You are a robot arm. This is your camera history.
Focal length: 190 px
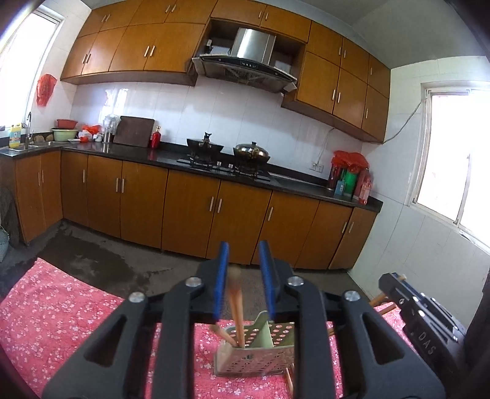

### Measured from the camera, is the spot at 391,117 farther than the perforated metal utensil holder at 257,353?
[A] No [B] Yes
B

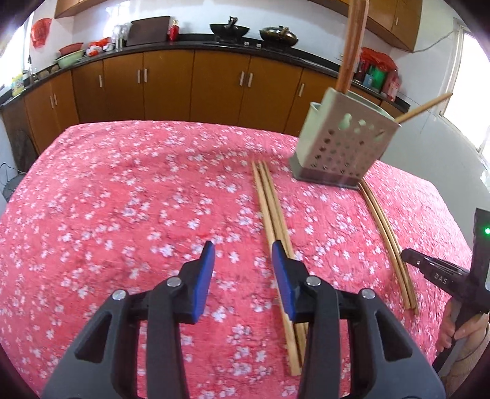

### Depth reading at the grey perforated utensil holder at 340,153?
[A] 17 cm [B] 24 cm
B

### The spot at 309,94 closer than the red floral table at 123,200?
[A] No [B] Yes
A

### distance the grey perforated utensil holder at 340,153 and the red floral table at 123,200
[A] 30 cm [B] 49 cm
A

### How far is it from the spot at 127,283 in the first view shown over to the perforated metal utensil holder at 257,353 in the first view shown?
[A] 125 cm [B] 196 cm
A

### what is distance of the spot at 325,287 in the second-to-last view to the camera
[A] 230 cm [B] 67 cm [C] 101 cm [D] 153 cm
D

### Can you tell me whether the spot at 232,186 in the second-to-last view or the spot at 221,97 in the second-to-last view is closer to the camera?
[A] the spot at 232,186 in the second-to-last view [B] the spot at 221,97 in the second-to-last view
A

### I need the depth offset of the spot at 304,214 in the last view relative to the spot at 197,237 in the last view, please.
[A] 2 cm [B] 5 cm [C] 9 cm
B

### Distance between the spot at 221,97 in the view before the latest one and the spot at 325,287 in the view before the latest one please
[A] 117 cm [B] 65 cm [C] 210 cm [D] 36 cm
C

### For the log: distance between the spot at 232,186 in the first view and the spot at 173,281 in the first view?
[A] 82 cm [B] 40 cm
A

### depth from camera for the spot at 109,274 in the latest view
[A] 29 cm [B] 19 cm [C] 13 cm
C

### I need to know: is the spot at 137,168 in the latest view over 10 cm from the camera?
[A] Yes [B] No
A

